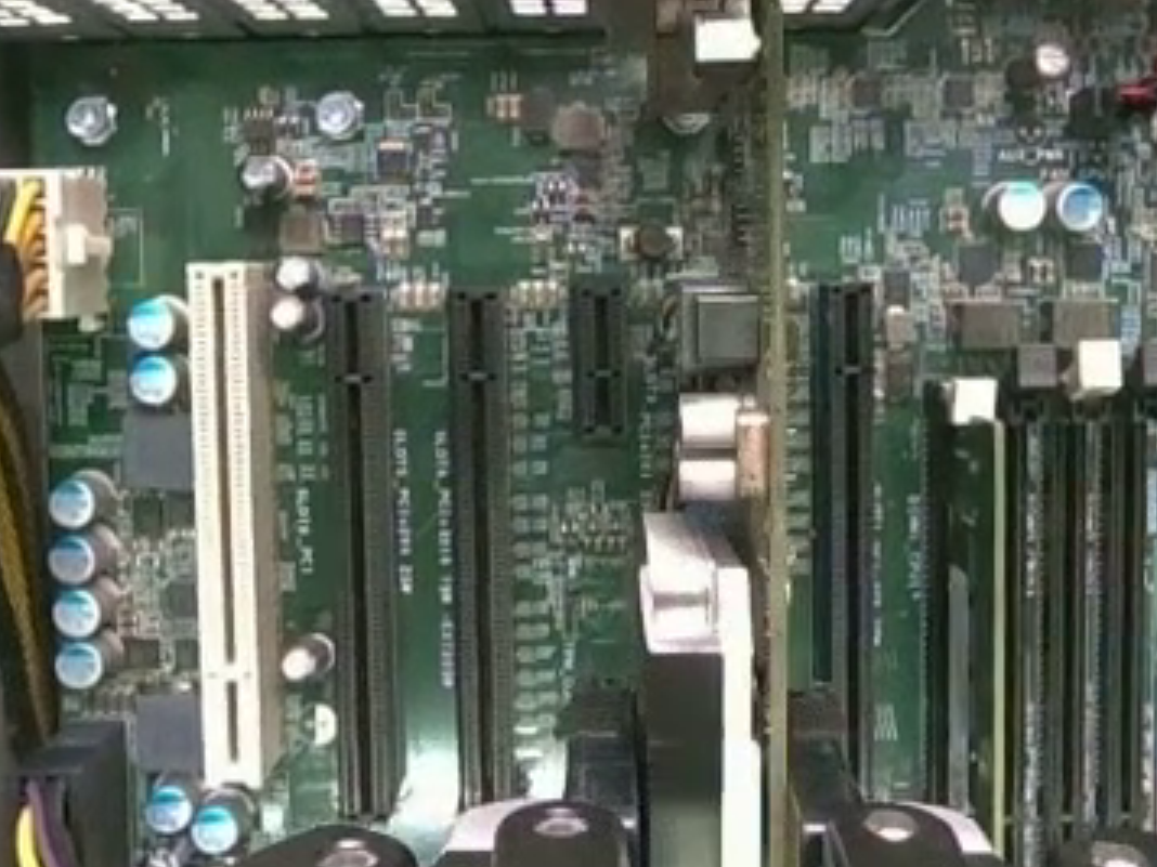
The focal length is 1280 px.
Input: Which way does the white connector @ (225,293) need to move, left or right, to be horizontally centred in the photo?
Output: right
Input: Estimate the width of the white connector: is it below 2.3 cm? Reply YES or NO.
Output: YES
